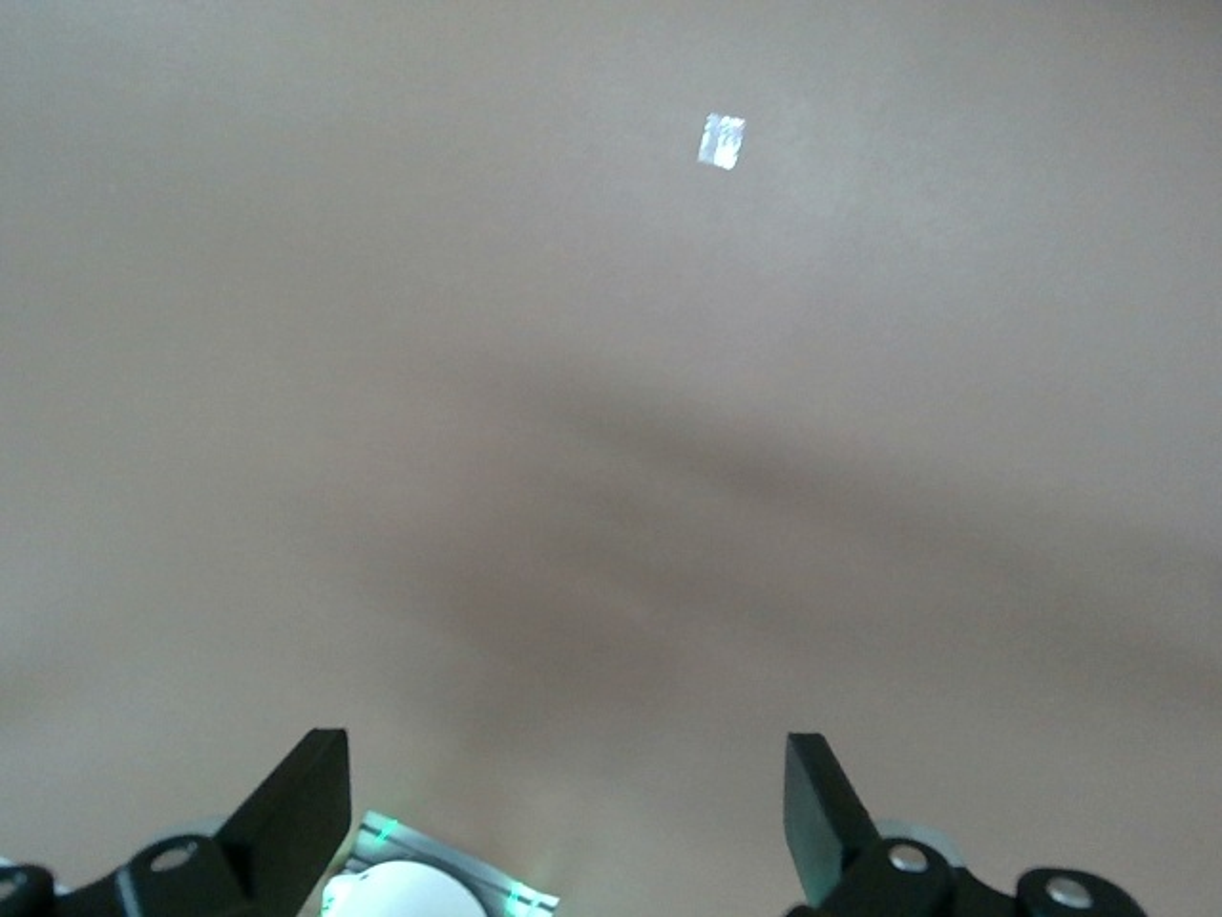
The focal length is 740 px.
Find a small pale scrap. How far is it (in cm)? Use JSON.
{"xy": [722, 132], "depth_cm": 48.9}
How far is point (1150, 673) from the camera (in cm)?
52.3
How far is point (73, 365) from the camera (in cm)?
63.7
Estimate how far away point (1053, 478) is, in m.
0.503
